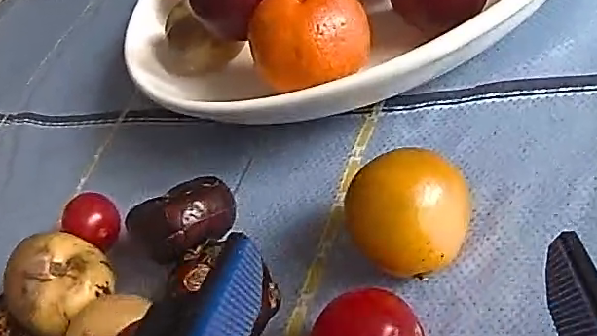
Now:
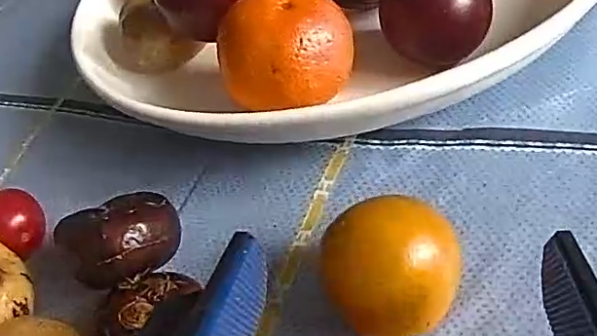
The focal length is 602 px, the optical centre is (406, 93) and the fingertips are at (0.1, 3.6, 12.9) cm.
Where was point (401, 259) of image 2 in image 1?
[412, 204]
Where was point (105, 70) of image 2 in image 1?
[158, 79]
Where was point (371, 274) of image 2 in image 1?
[387, 220]
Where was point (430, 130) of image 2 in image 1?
[447, 91]
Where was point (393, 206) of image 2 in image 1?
[403, 159]
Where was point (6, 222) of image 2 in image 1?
[85, 222]
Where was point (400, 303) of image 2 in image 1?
[417, 242]
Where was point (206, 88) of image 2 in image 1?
[248, 80]
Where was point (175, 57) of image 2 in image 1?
[218, 59]
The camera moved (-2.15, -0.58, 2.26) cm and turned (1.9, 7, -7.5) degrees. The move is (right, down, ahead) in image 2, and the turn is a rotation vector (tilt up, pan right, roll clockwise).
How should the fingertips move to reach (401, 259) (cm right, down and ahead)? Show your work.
Same point in image 1: (412, 204)
Lens distortion: small
With the camera's turn undone = (412, 204) rotated by (-1.9, -7, 7.5) degrees = (322, 221)
Parallax in x = 322 − 401 = -79 px
Pixels from centre = 322 − 406 = -84 px
Depth = (focal length × move right − pixels from centre × move ahead) / parallax = (602 × (-2.15) − (-84) × 2.26) / (-79) = (-1294.3 − (-189.84)) / (-79) = -1104.46 / (-79) = 14.0 cm
Right of the camera = (x − centre x) × depth / focal length = (401 − 406) × 14.0 / 602 = -0.1 cm
Down from the camera = (y − centre y) × depth / focal length = (259 − 93) × 14.0 / 602 = 3.9 cm
From the fingertips = (right, down, depth) − fingertips = (-0.1, 3.9, 14.0) − (0.1, 3.6, 12.9) = (-0.2, 0.3, 1.1) cm
Is that point where the fingertips would close? maybe
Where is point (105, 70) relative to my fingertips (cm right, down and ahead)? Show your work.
Same point in image 1: (158, 79)
Lens distortion: too large to triangulate
Estimated depth ≈ 22.0 cm
Right of the camera ≈ -12.1 cm
Down from the camera ≈ -0.9 cm
From the fingertips = (right, down, depth) − fingertips = (-12.1, -0.9, 22.0) − (0.1, 3.6, 12.9) = (-12.2, -4.5, 9.1) cm
Is that point where the fingertips would close? no
